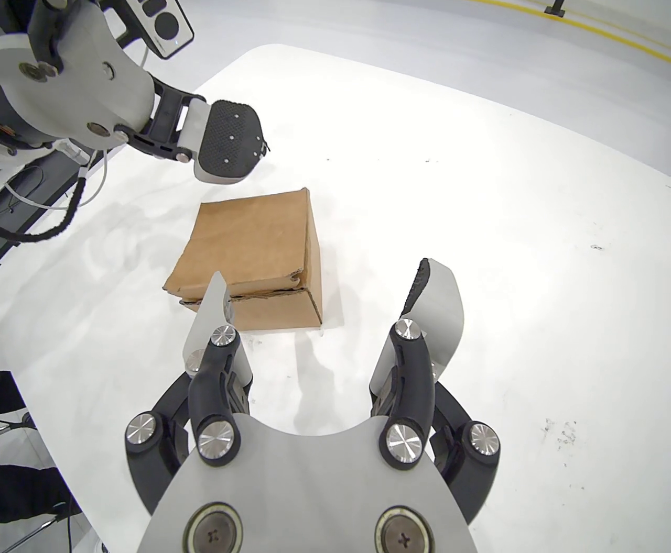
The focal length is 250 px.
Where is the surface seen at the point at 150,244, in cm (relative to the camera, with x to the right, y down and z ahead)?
(-18.8, -2.5, 27.3)

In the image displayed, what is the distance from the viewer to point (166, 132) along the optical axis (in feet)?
0.481

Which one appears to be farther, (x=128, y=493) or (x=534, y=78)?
(x=534, y=78)

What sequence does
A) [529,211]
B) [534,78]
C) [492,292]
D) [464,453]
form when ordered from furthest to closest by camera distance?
[534,78]
[529,211]
[492,292]
[464,453]

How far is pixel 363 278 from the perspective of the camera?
22.5cm

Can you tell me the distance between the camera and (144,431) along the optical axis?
2.73 inches

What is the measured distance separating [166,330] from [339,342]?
15.8cm

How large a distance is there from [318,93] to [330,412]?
15.20 inches

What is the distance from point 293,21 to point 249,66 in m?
1.957

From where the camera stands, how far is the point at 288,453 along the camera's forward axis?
2.10 inches

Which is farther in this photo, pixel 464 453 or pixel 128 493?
pixel 128 493

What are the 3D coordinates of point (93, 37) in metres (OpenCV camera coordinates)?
(-0.110, -0.111, 0.108)

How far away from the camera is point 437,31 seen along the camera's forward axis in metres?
1.493

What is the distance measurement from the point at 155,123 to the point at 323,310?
174 millimetres

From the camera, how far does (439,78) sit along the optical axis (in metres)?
1.317

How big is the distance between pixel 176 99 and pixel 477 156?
286mm

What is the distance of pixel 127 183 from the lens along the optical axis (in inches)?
12.57

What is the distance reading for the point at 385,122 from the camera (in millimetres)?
304

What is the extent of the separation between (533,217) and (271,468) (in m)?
0.293

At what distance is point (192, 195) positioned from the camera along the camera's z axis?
0.295 meters

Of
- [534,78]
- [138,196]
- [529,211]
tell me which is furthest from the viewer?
[534,78]

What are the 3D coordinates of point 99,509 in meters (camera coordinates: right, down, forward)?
(-0.173, 0.190, 0.175)

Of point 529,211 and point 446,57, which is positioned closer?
point 529,211
